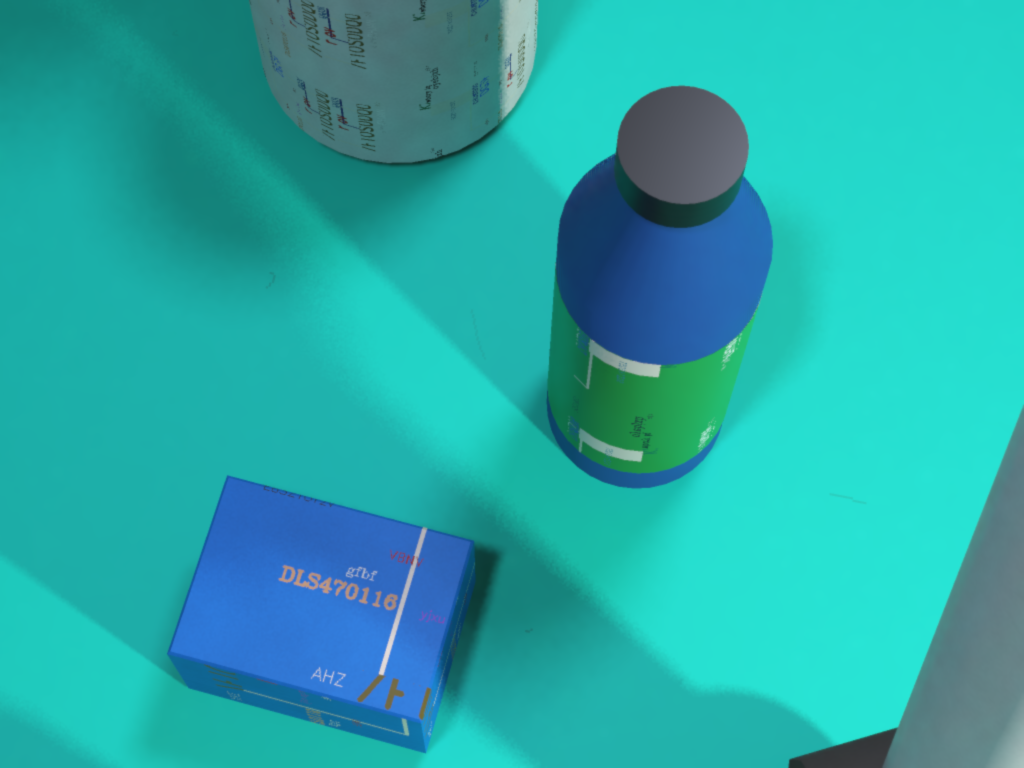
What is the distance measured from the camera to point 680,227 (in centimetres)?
48.8

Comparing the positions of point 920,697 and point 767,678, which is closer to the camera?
point 920,697

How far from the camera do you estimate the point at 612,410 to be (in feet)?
1.89

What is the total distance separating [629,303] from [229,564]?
0.14 meters

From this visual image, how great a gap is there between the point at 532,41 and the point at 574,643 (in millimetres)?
187

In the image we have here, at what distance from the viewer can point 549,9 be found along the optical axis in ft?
2.27

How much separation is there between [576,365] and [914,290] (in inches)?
5.67

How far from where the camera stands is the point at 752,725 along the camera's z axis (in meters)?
0.61

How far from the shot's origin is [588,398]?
0.58 m

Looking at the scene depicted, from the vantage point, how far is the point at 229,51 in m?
0.69

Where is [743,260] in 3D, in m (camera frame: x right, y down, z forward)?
(0.056, -0.030, 0.513)

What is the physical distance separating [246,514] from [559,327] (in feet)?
0.34

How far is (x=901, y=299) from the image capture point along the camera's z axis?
0.66m

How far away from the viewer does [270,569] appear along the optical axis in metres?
0.58

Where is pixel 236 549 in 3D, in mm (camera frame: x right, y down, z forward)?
(-75, 45, 580)

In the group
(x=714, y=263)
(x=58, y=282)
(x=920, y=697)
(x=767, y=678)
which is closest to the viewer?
(x=920, y=697)

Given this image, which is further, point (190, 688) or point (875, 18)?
point (875, 18)
